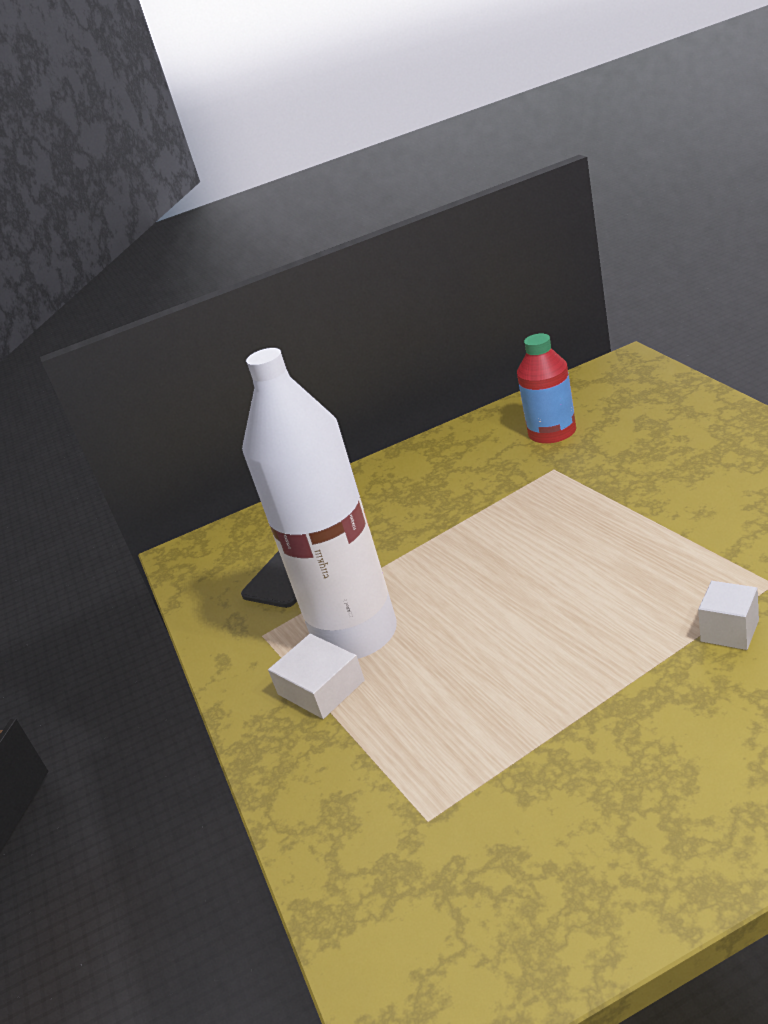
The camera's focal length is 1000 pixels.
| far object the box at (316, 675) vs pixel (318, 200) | pixel (318, 200) |
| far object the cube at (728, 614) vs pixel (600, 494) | pixel (600, 494) |
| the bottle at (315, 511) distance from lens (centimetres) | 88 |
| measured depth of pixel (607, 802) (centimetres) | 77 |
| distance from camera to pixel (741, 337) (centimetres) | 260 |
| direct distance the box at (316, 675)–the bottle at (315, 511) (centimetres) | 16 |
